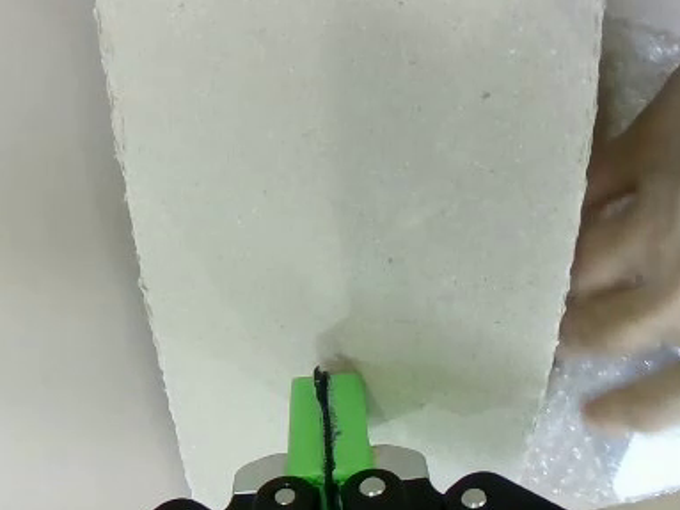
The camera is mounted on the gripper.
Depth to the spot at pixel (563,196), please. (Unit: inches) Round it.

approx. 5 inches

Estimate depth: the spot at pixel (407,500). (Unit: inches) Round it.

approx. 4 inches

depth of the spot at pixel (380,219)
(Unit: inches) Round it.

approx. 5 inches

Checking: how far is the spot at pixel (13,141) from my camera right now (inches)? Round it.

approx. 8 inches

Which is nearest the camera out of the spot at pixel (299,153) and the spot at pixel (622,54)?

the spot at pixel (299,153)

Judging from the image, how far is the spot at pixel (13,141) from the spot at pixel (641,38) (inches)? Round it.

approx. 9 inches

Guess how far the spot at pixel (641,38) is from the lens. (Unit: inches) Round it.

approx. 8 inches

